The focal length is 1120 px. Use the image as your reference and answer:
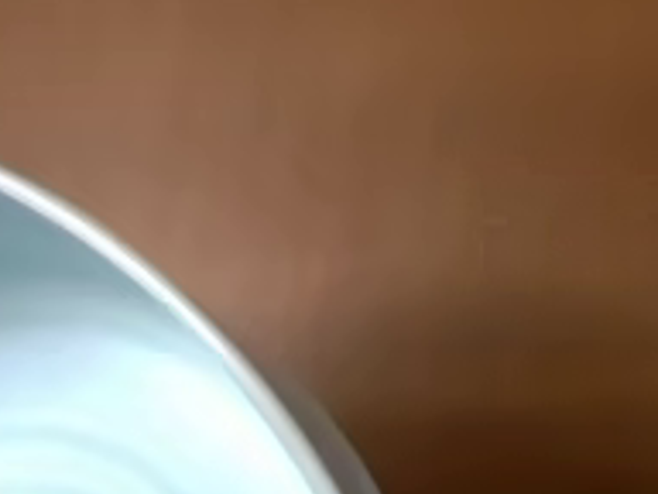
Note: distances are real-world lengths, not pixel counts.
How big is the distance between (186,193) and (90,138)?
2.4 cm

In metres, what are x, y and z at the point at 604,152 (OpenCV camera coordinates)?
(0.050, -0.017, 0.197)

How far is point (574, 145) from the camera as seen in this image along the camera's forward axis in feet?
0.651

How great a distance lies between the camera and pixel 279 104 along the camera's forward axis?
0.215m

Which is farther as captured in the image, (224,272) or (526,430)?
(224,272)

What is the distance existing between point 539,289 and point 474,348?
15 millimetres

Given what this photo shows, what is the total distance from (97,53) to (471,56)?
2.94 inches

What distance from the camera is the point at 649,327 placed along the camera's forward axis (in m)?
0.188

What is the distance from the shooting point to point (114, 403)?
0.134 meters

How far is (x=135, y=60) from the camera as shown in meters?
0.225

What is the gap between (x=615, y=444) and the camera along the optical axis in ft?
0.611

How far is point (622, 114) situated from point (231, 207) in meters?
0.074

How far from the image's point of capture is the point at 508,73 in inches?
8.04

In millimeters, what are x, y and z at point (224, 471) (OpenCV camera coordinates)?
(-12, 26, 130)

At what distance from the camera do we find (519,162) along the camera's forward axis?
20.1 centimetres

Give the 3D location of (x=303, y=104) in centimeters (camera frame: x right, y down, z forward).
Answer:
(-0.4, -2.7, 21.4)

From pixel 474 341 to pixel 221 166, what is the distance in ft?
0.195

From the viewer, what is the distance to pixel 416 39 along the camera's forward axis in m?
0.211

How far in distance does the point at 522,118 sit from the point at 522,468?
0.063m
